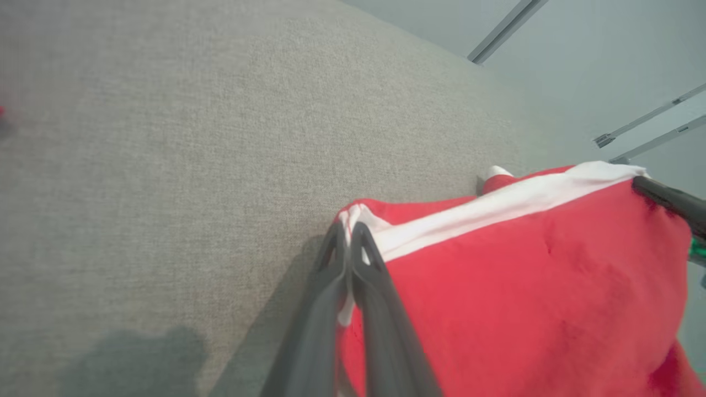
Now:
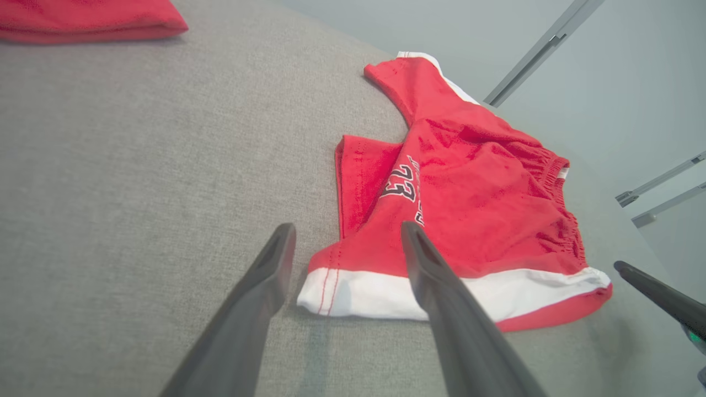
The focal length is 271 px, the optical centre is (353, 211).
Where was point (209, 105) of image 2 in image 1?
[88, 296]
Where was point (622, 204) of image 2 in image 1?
[600, 145]
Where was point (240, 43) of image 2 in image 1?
[129, 90]
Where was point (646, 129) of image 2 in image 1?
[633, 74]
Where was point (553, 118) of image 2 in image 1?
[543, 66]
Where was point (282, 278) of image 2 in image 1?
moved
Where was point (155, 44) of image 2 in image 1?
out of view
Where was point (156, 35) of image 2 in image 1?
out of view
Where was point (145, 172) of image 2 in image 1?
out of view
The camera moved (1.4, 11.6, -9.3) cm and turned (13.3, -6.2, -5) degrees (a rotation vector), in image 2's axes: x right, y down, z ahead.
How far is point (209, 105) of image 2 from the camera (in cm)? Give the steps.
Match in image 1: (88, 296)
Lens distortion: too large to triangulate
Estimated depth ≈ 18.3 cm
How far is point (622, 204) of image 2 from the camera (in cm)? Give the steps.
Match in image 1: (600, 145)
Lens distortion: too large to triangulate
Estimated depth ≈ 121.2 cm
